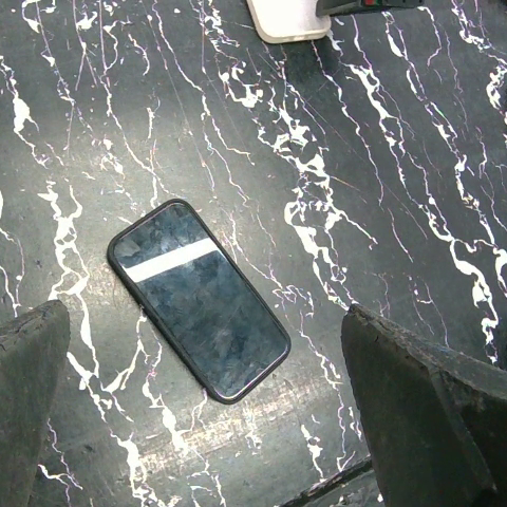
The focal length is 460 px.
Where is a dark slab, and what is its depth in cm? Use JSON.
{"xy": [78, 111], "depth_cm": 36.1}
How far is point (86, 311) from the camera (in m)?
0.329
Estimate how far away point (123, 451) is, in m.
0.316
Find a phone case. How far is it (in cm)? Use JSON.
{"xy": [218, 396], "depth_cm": 33.3}
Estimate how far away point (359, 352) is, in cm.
13.1
